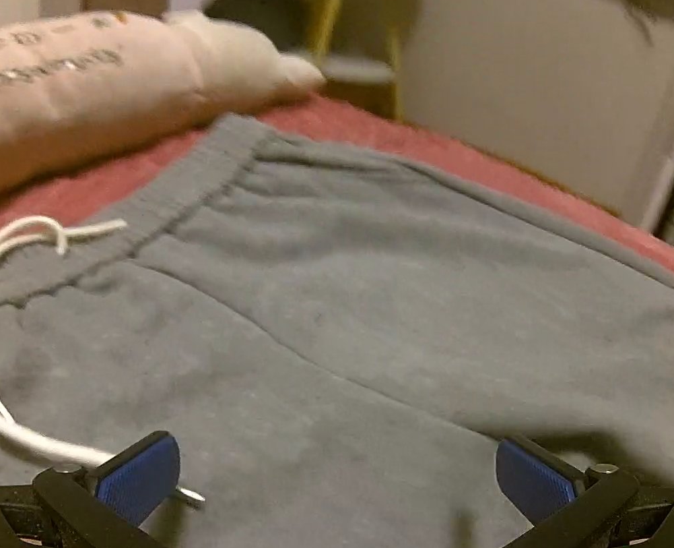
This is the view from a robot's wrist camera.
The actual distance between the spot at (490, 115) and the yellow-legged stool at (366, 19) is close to 26 inches.
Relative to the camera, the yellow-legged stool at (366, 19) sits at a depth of 76 inches.
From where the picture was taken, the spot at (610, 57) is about 58 inches away.
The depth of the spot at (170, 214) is 11 inches.
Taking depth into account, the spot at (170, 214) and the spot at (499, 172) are 14 inches apart.
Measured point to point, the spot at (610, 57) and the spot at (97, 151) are 68 inches apart.
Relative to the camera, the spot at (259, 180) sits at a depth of 13 inches.
